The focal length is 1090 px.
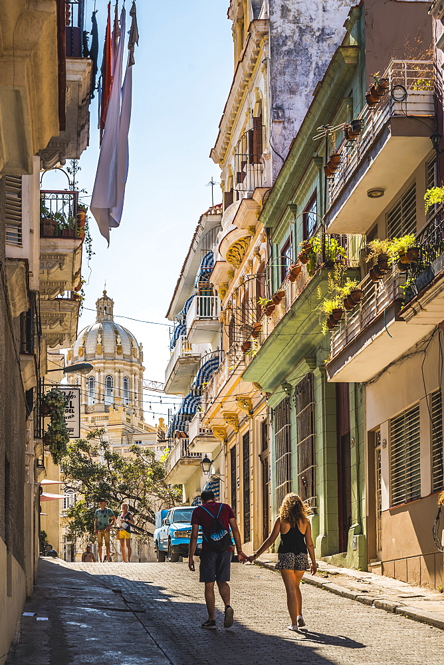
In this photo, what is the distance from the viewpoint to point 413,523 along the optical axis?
52.3ft

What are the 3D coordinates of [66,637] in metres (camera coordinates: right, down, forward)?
(-1.60, 3.14, 11.23)

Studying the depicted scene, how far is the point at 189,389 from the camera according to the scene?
4747cm

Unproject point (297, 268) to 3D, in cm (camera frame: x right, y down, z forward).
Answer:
(149, -126, 2156)

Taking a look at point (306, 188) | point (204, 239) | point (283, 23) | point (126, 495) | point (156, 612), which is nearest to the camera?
point (156, 612)

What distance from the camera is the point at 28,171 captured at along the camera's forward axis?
675cm

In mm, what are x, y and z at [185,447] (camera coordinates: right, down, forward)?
(-1458, 4532, 43062)

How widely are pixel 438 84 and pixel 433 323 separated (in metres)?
3.32

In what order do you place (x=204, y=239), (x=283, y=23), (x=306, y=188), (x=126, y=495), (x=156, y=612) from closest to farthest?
(x=156, y=612)
(x=306, y=188)
(x=283, y=23)
(x=204, y=239)
(x=126, y=495)

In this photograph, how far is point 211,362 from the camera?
3806 centimetres

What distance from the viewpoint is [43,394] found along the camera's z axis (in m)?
20.9

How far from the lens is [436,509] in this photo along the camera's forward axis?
49.0 ft

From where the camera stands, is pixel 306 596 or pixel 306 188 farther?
pixel 306 188

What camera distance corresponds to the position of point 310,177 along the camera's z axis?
22.8 meters

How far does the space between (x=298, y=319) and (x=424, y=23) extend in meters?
6.11

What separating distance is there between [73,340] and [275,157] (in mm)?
7241

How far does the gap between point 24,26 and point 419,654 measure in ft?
22.0

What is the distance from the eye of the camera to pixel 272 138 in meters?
27.4

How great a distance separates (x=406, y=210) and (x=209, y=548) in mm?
6919

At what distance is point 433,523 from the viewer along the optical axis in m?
15.0

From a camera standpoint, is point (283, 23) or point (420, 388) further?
point (283, 23)

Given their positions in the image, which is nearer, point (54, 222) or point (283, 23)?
point (54, 222)

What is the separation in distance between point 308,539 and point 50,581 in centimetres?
775
